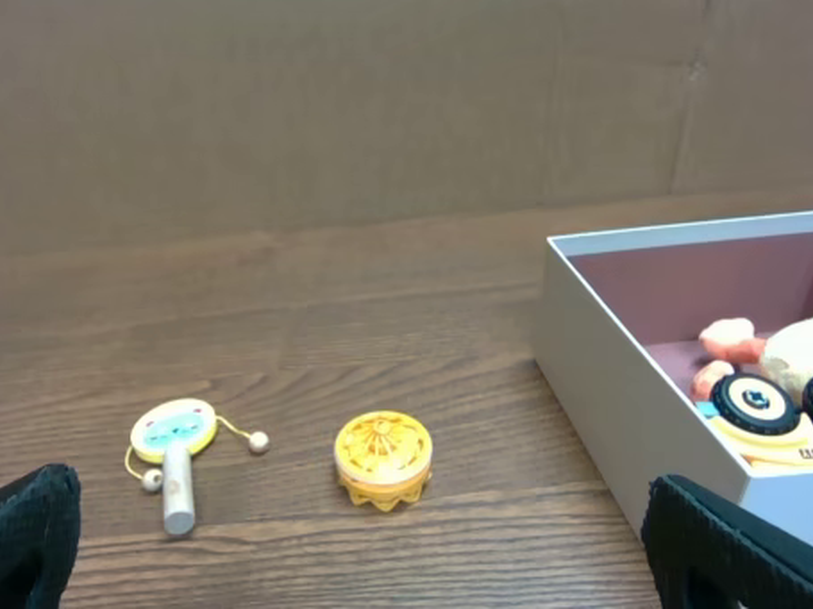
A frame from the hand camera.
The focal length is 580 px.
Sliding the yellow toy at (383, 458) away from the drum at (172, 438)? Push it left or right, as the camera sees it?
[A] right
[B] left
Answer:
[A] right
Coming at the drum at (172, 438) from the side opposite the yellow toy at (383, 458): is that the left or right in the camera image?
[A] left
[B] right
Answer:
[A] left
